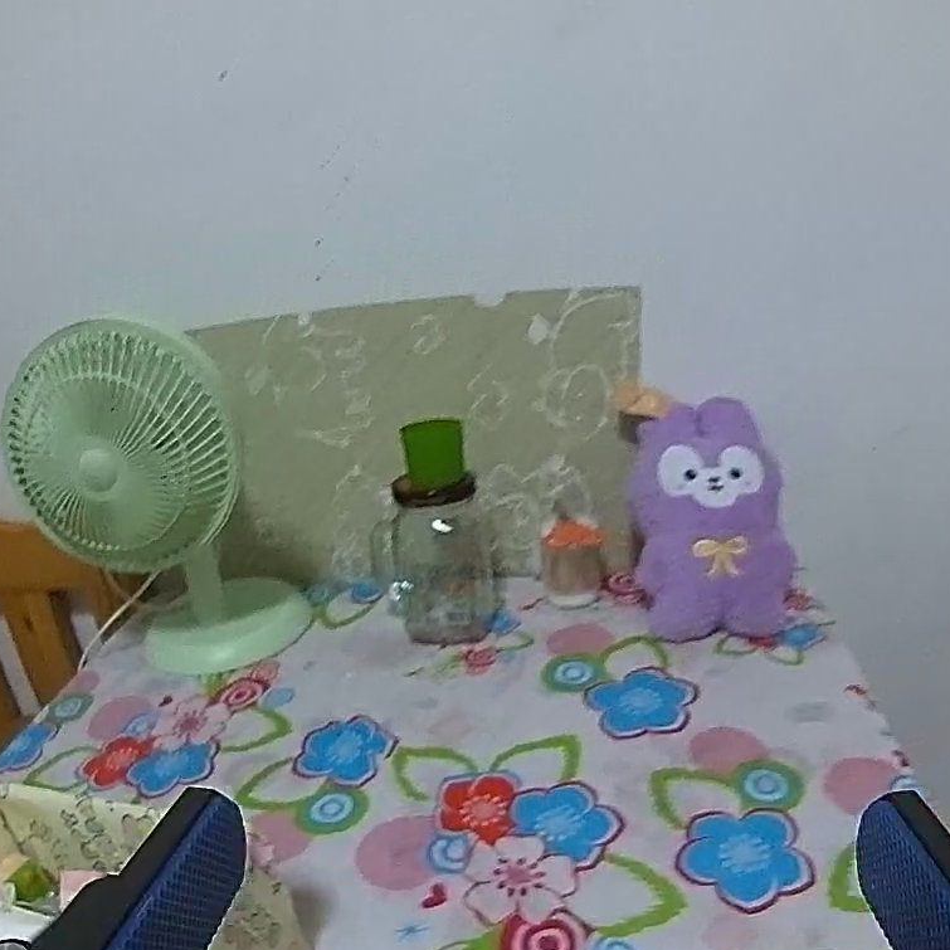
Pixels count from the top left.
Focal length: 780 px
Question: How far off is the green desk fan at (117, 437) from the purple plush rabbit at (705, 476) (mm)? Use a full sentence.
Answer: The green desk fan at (117, 437) lies at a distance from the purple plush rabbit at (705, 476) of about 479 mm.

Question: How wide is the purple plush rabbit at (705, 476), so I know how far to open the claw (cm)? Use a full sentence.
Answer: The purple plush rabbit at (705, 476) measures 12.1 cm across.

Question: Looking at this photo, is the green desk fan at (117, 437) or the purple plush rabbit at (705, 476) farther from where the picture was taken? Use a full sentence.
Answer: Measured from the camera, the farther of the green desk fan at (117, 437) and the purple plush rabbit at (705, 476) is the purple plush rabbit.

